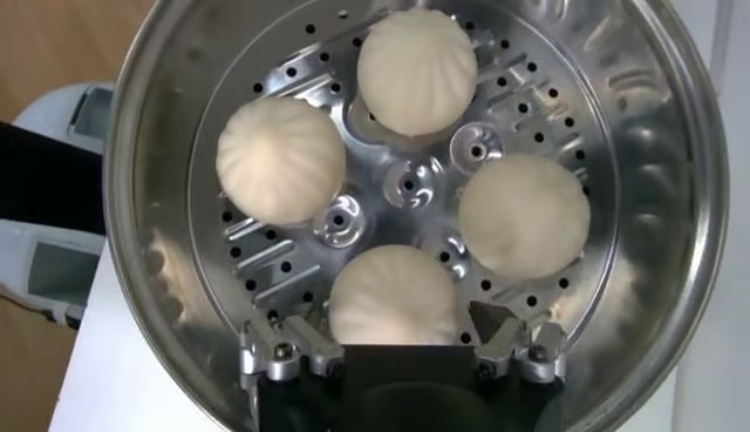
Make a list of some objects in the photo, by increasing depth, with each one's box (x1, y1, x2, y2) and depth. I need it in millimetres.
- white steamed bun: [329, 245, 457, 345]; 193 mm
- white steamed bun: [216, 97, 346, 225]; 201 mm
- white steamed bun: [458, 154, 591, 279]; 209 mm
- white steamed bun: [357, 8, 477, 136]; 219 mm
- metal steamer pot: [105, 0, 728, 431]; 230 mm

